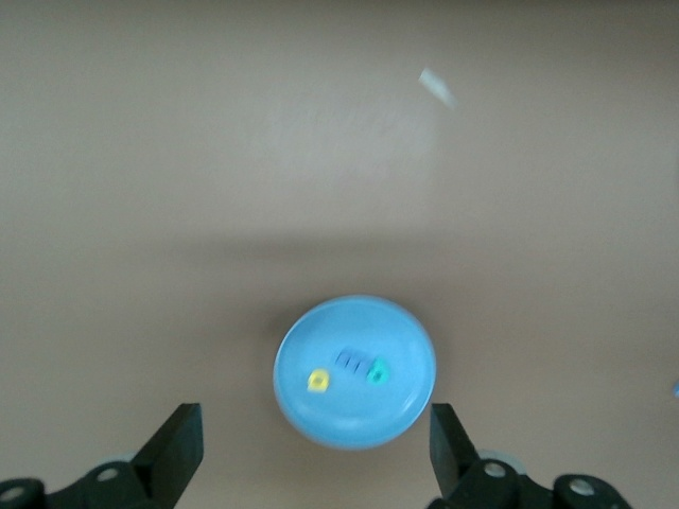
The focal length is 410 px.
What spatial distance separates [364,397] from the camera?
531mm

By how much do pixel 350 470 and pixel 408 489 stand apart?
0.087 meters

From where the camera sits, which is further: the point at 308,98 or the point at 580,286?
the point at 580,286

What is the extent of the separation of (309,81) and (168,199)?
0.216 meters

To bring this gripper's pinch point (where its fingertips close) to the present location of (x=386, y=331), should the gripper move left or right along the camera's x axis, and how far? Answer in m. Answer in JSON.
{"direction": "right", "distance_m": 0.065}

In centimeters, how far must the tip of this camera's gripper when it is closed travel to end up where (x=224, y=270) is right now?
36.8

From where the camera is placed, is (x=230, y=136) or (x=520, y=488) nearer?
(x=520, y=488)

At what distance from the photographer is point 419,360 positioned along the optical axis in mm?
519

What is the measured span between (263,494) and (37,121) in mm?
545

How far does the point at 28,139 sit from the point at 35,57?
90 mm

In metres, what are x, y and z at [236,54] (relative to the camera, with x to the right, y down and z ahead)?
(-0.120, -0.231, 0.460)

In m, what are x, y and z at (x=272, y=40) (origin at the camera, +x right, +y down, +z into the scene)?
(-0.079, -0.245, 0.459)

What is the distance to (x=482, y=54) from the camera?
470 mm

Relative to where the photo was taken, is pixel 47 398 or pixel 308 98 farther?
pixel 47 398

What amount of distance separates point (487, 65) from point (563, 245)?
23.8cm

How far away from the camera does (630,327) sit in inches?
21.02

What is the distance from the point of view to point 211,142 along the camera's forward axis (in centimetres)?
47.6

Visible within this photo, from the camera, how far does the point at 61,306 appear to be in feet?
1.652

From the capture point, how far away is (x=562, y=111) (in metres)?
0.484

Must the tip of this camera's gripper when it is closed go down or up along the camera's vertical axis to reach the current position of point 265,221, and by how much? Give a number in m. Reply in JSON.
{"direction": "up", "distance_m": 0.108}

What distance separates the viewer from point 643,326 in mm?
534

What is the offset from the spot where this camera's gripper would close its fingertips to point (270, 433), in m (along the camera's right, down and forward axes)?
(-0.086, 0.168, 0.378)

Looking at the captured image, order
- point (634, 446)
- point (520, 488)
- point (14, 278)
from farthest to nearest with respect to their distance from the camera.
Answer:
1. point (634, 446)
2. point (14, 278)
3. point (520, 488)

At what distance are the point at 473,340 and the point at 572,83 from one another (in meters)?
0.332

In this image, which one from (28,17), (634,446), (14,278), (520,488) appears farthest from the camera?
(634,446)

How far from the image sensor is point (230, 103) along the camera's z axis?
46.9 centimetres

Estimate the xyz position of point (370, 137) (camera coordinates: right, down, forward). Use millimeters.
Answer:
(33, -143, 482)
